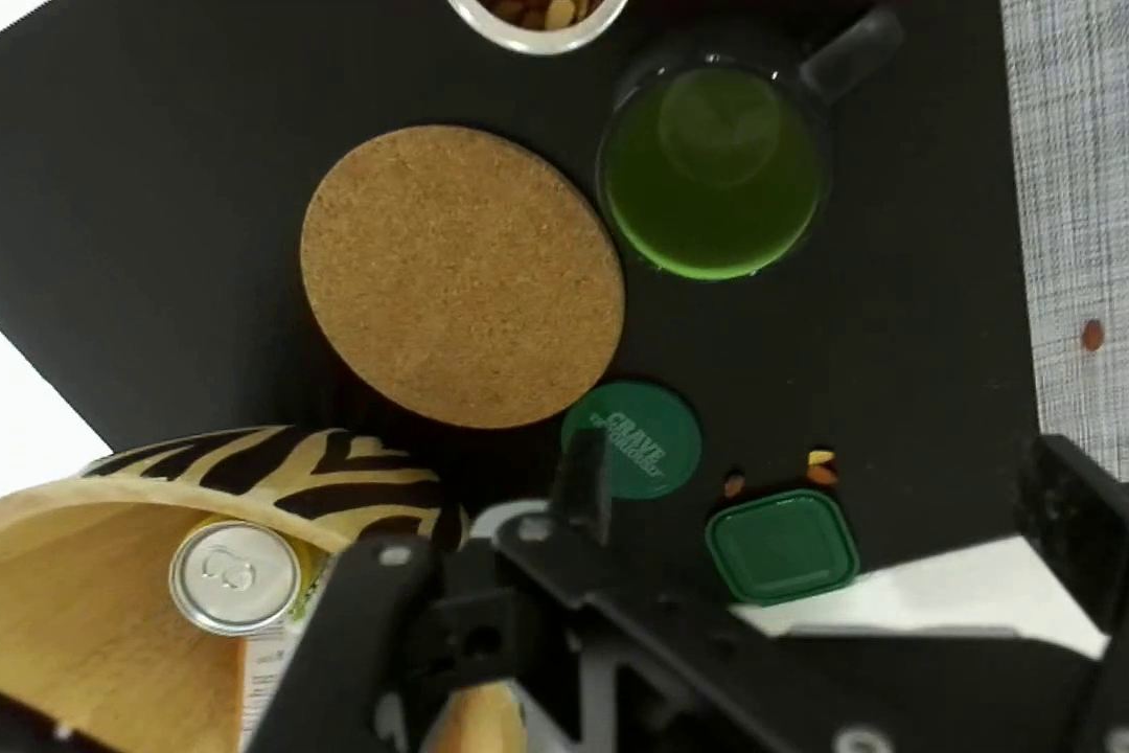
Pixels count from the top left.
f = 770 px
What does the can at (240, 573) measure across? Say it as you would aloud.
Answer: Fifty-five millimetres
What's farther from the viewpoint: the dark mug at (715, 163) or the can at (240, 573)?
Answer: The can
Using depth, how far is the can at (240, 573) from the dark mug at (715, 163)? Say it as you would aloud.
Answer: Two hundred seventy-six millimetres
